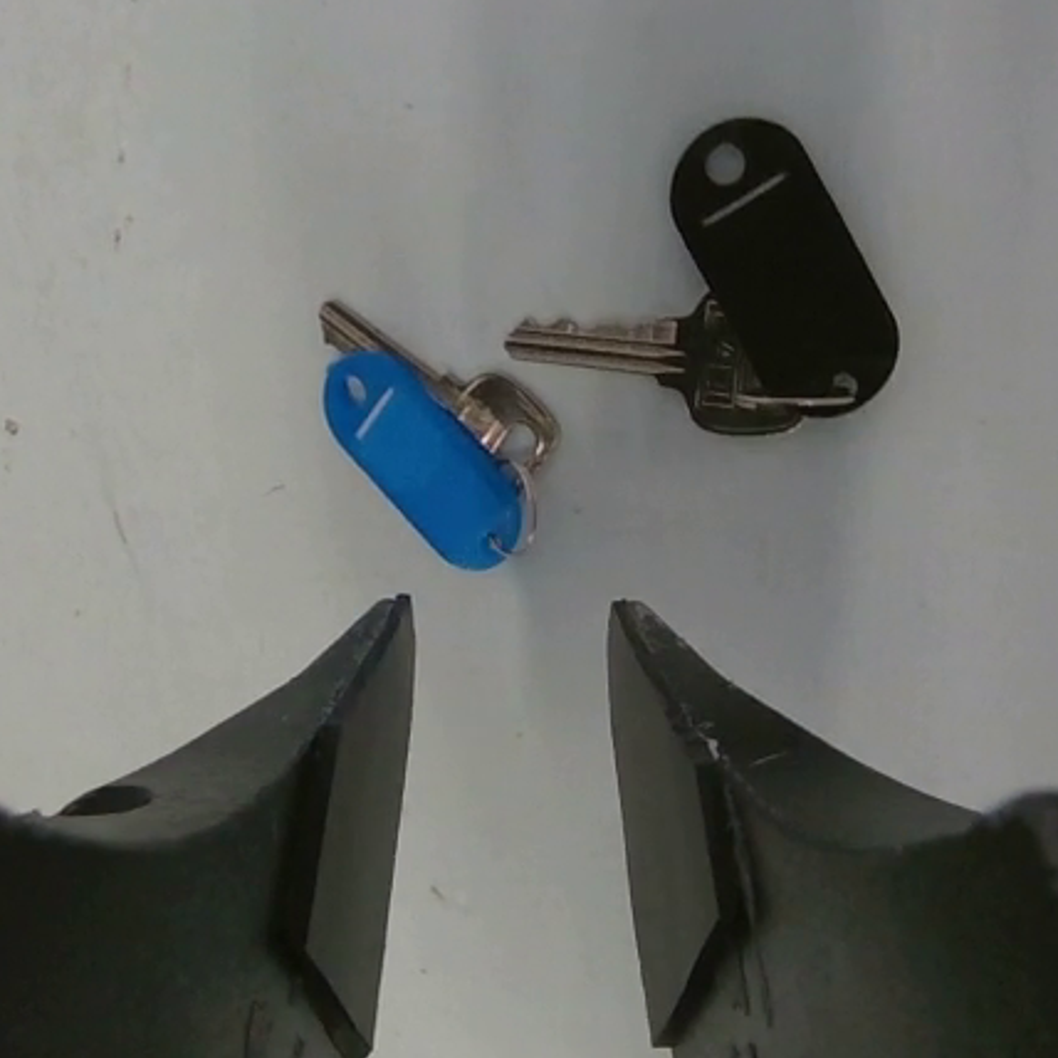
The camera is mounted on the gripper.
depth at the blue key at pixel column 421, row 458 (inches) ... 7.0
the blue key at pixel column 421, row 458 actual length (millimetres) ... 49
